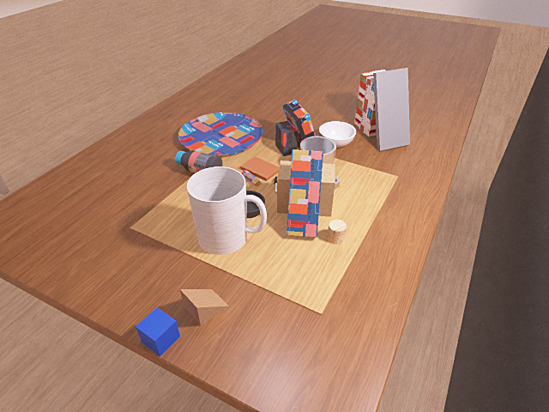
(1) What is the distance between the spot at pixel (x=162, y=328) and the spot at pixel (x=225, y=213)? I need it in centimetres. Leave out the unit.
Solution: 19.4
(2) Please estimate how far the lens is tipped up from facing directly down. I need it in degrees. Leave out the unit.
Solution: 50
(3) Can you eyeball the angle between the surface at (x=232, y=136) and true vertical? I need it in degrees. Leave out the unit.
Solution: 90
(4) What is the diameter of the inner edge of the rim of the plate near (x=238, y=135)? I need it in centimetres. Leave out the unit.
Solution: 20.2
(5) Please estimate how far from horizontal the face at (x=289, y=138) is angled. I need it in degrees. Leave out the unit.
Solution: 90
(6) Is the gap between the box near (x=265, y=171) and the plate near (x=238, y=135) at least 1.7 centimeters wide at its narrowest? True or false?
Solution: true
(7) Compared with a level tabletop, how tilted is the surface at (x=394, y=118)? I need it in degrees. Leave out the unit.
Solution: 67
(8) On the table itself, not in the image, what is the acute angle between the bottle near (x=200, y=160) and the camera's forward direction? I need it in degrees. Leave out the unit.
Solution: 65
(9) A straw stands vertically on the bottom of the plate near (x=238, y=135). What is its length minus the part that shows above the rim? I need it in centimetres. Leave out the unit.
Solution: 1.1
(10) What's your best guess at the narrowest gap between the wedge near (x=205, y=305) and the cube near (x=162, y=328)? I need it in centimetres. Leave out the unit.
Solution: 3.2
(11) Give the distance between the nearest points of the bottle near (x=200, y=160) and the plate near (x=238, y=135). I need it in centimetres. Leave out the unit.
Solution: 2.2
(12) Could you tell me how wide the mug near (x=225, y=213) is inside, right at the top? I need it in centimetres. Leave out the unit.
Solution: 9.1
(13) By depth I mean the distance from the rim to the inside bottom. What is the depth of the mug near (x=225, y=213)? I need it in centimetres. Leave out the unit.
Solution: 11.5
